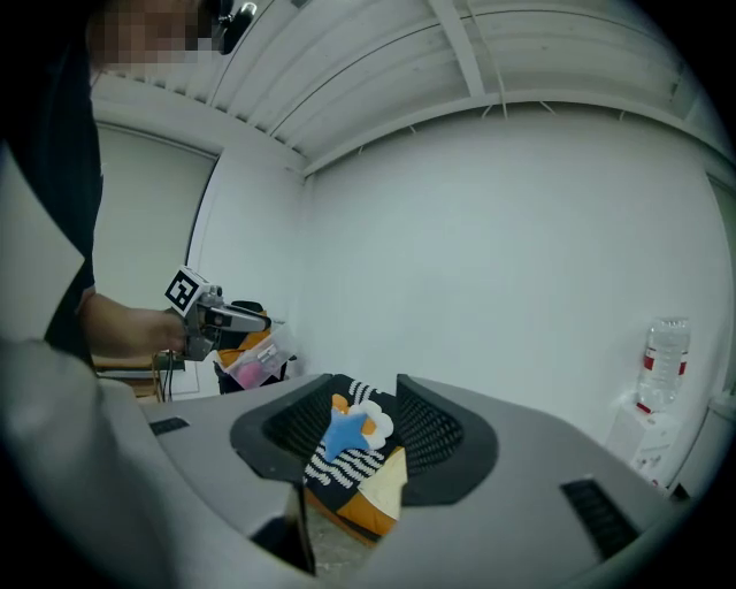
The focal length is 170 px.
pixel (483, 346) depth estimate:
819 mm.
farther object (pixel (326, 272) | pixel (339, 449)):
Pixel (326, 272).
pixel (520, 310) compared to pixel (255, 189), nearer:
Pixel (520, 310).
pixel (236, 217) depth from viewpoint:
1371 mm.
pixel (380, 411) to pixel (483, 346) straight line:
747 mm.
